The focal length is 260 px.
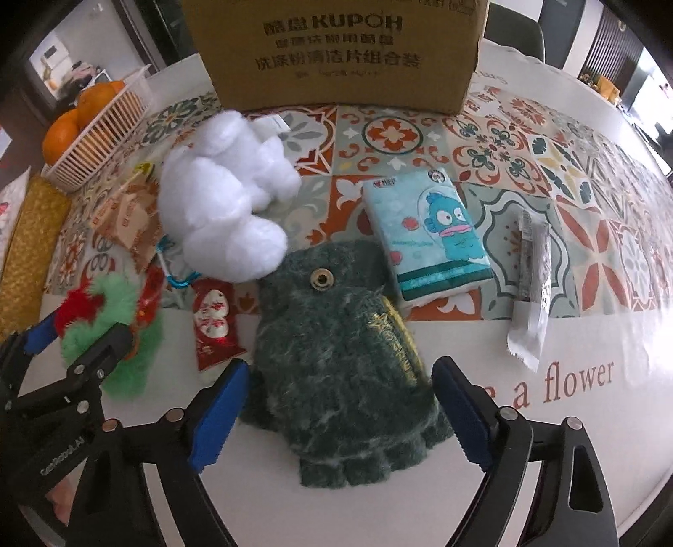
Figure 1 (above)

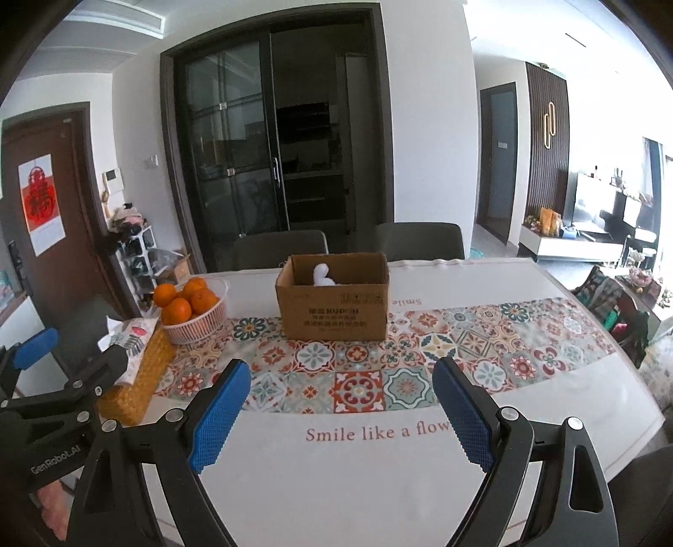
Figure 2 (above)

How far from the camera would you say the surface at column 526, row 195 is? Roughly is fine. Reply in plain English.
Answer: 2.21 metres.
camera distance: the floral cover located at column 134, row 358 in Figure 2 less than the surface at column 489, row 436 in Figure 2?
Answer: No.
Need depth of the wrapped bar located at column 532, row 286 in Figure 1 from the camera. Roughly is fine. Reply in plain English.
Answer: Around 0.12 metres.
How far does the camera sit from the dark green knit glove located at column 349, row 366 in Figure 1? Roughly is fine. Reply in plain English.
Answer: That's 0.10 metres.
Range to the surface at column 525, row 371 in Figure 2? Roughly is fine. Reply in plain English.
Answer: It's roughly 0.44 metres from the lens.
